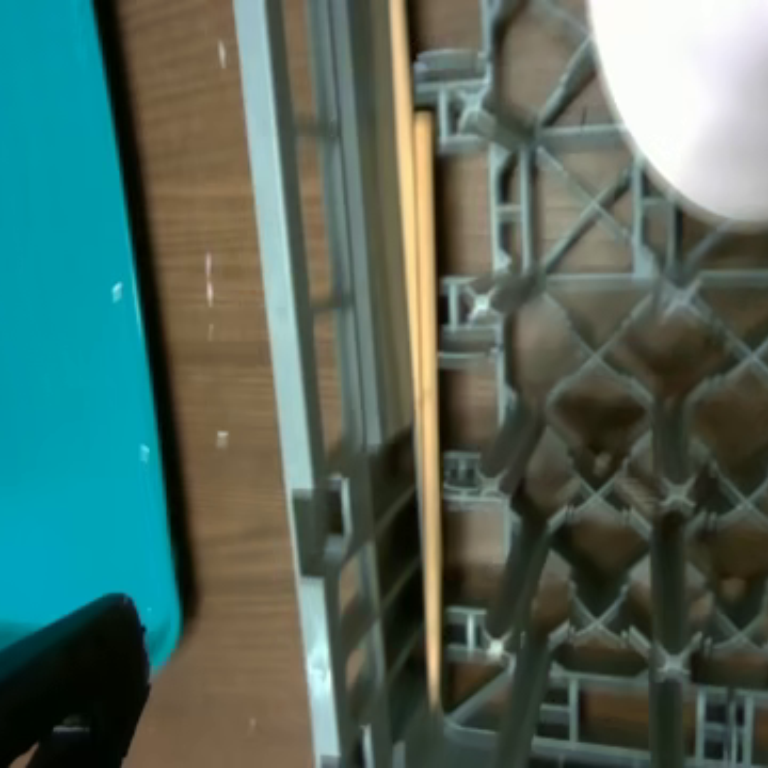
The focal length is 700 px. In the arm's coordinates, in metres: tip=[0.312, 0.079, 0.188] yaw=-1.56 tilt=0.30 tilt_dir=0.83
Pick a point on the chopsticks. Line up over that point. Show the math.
Chopsticks: at (421, 385)
Going straight down, the gripper lands at: (578, 364)
Gap right in the image ~ -0.059 m
Gap up in the image ~ -0.007 m
Image right, in the arm's axes = (cos(yaw), sin(yaw)) = (cos(-1.56), sin(-1.56)) = (0.011, -1.000)
Image up, in the arm's axes = (-sin(yaw), cos(yaw)) = (1.000, 0.011)
Move = gap right * image right + gap up * image up = -0.059 * (0.011, -1.000) + (-0.007) * (1.000, 0.011) = (-0.008, 0.059) m
Target = tip + move = (0.312, 0.079) + (-0.008, 0.059) = (0.304, 0.138) m
Distance to move = sqrt((-0.008)**2 + 0.059**2) = 0.060 m
Lined up before moving (within 0.02 m)? 0.060 >= 0.02, so no
